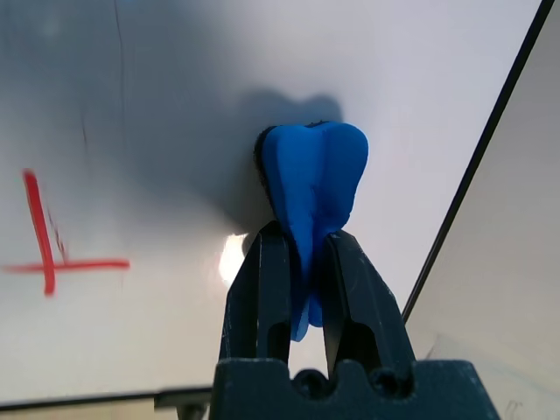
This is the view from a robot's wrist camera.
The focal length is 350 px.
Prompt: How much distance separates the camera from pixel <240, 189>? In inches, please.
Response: 5.1

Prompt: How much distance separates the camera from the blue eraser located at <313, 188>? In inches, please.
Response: 4.4

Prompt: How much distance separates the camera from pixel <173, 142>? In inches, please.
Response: 4.6

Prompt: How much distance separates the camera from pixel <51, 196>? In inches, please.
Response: 4.4

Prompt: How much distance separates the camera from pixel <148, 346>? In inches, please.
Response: 5.8

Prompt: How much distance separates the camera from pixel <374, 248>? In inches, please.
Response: 6.3

